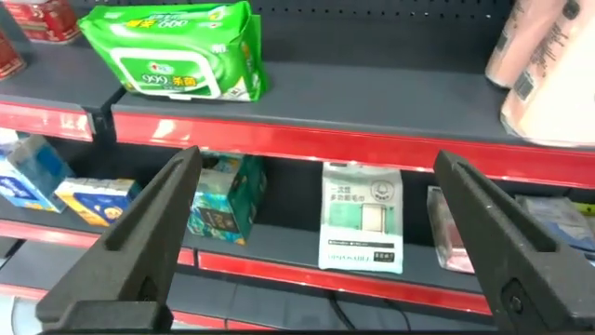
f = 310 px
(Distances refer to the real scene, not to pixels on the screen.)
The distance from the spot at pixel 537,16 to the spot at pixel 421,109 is 142 mm.
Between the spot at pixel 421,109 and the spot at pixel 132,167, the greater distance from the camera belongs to the spot at pixel 132,167.
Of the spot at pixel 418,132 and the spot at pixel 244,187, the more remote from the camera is the spot at pixel 244,187.
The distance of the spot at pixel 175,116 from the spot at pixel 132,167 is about 512 mm.
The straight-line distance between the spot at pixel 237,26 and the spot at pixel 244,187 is 358 mm.
